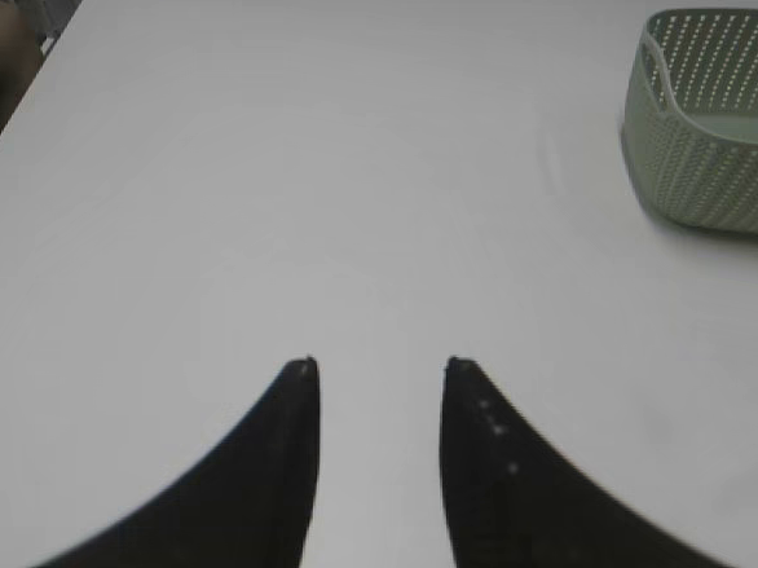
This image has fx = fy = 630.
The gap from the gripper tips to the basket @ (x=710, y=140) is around 35.7 cm.
